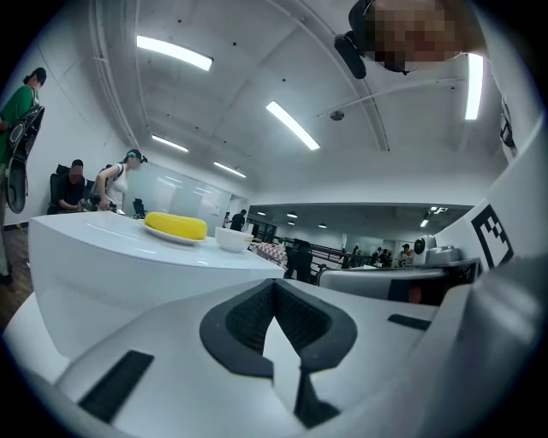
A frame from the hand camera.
From where the picture was taken, the spot at pixel <310, 174> is about 3.60 m away.
Along the camera's viewing axis, the spot at pixel <184, 160> is 4.17 m out.
The depth of the spot at pixel <234, 166> is 5.14 m.
The spot at pixel <364, 187> sits 2.50 m from the camera.
